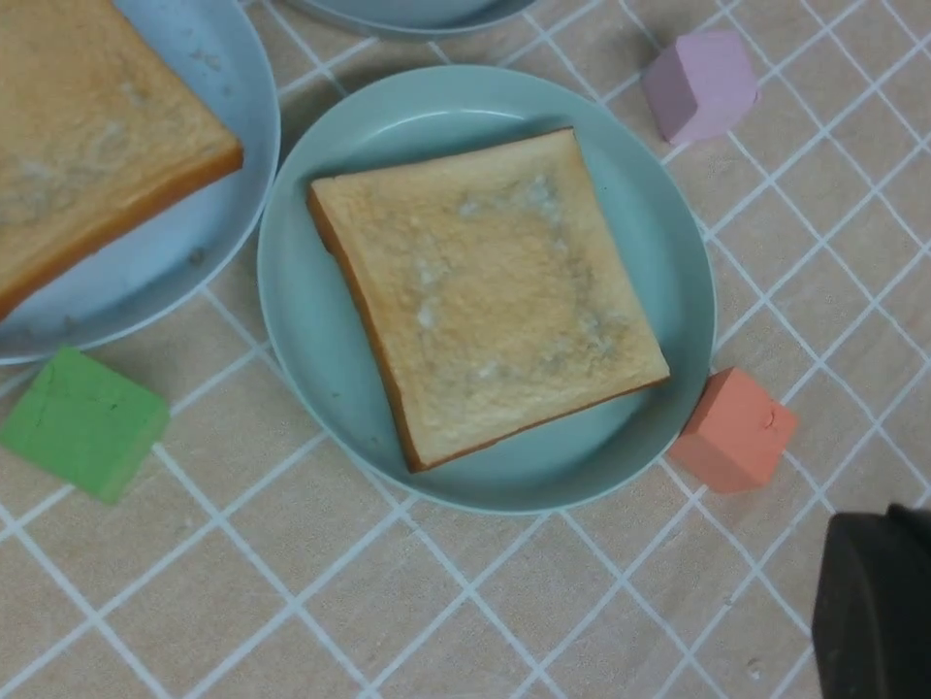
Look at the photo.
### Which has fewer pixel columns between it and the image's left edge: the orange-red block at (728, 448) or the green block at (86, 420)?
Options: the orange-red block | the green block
the green block

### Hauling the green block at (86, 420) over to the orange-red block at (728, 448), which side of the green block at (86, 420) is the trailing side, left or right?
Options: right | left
left

